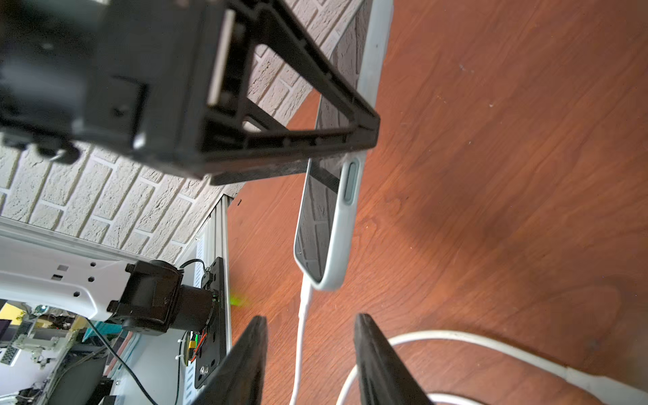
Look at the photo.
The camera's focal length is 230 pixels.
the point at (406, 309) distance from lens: 7.2 in
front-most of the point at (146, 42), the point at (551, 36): The point at (146, 42)
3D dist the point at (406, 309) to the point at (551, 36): 9.5 in
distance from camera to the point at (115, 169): 20.5 in
